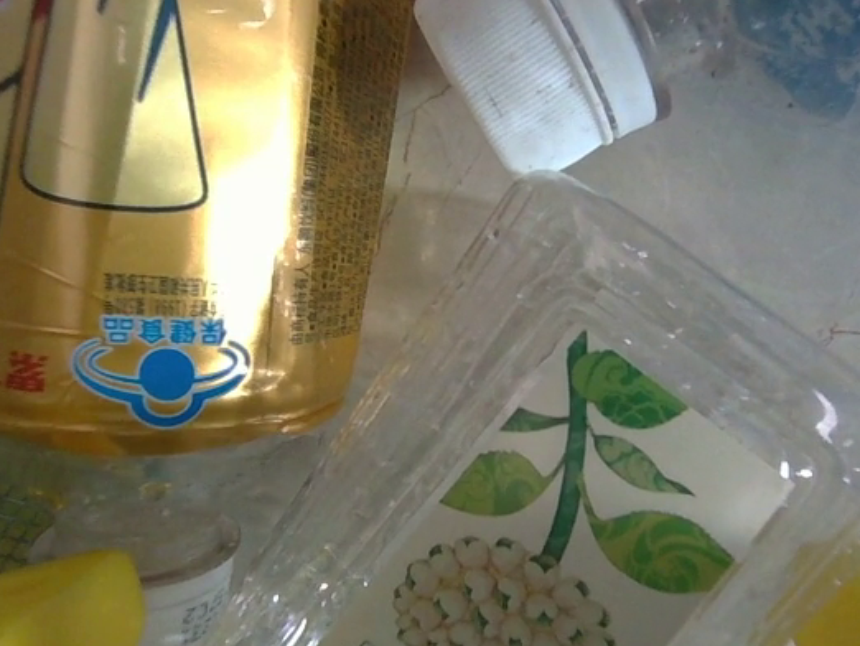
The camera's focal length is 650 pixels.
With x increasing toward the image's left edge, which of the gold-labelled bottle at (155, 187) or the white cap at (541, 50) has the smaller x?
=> The white cap
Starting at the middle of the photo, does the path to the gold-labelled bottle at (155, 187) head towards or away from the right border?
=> Away from
